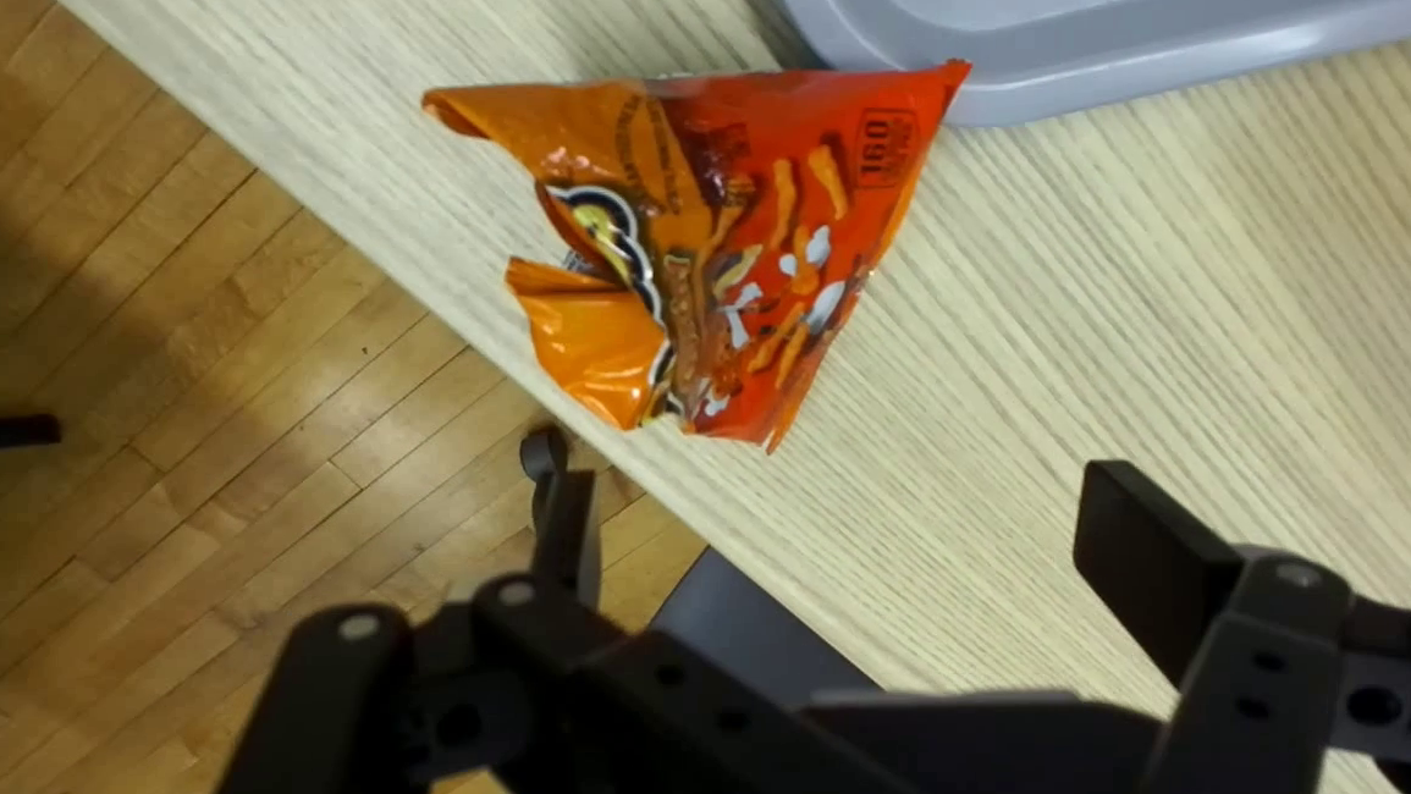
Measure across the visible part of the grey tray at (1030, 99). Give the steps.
Real size ≈ 12.8 cm
Edges: (811, 49), (1357, 49)
Size in the image = 1357 - 811 = 546 px
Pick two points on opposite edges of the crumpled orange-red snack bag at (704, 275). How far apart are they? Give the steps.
Real size ≈ 8.5 cm
Edges: (695, 78), (713, 438)
Size in the image = sqrt((713 - 695)^2 + (438 - 78)^2) = 360 px
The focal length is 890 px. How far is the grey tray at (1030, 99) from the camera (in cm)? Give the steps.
Depth = focal length * real size / size in the image = 890 * 12.8 / 546 = 20.9 cm
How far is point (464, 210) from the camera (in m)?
0.247
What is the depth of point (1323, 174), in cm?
24.0
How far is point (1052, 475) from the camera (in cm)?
28.5
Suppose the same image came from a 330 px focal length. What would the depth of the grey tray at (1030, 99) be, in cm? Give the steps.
Depth = focal length * real size / size in the image = 330 * 12.8 / 546 = 7.7 cm
